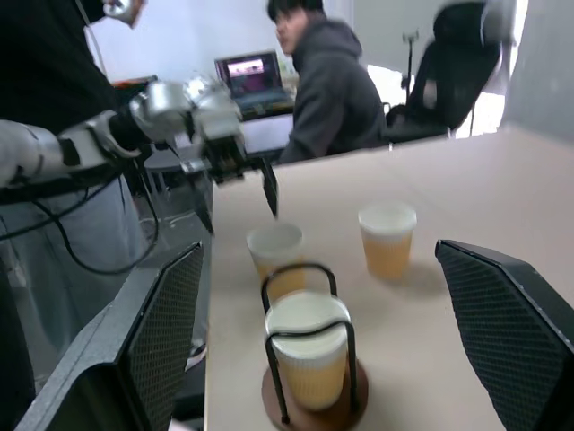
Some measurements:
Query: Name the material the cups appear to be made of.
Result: Paper or cardboard
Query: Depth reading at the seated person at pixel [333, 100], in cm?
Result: 117.6 cm
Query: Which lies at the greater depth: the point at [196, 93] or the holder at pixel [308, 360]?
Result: the point at [196, 93]
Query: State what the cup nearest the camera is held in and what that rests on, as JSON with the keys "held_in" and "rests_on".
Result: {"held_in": "a holder with black bars and a round brown base", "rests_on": "the table"}
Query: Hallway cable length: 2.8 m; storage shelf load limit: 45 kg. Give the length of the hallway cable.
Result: 2.8 m
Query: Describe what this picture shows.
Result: A gripper's view of a pale table with three white and tan cups, one of them in a black-barred holder, with another robot arm reaching in at the left and a person in a dark hoodie near a laptop in the background.
